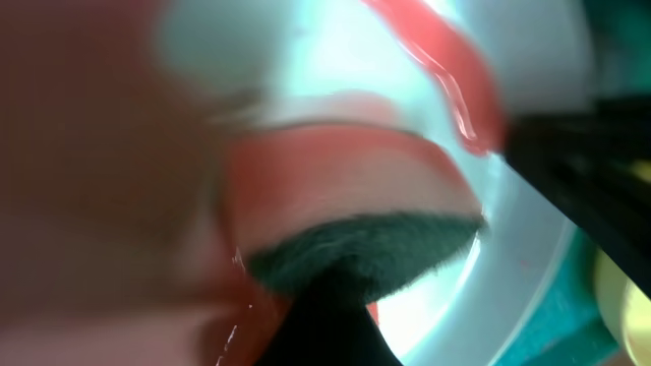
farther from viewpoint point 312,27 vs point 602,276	Point 602,276
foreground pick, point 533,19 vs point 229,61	Point 229,61
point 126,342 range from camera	8.3cm
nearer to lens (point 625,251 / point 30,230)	Point 30,230
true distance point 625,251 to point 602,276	10.8cm
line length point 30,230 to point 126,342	3.6cm
